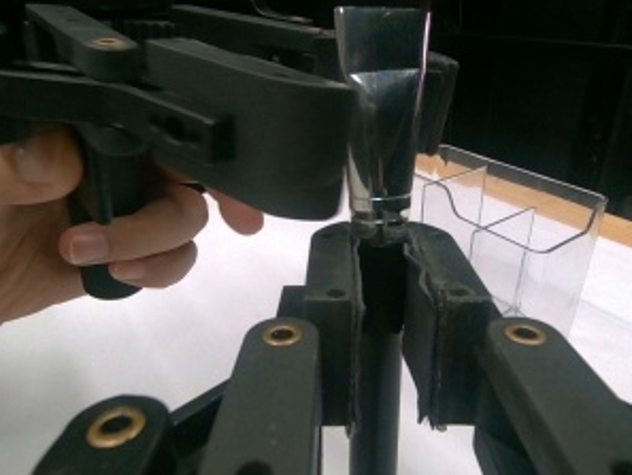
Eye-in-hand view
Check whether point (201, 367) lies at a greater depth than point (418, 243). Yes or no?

Yes

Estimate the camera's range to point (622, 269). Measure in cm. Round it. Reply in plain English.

Maybe 36 cm.

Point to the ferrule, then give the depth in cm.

(381, 113), 8 cm

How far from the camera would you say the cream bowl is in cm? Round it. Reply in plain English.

I can't find the cream bowl in this picture.

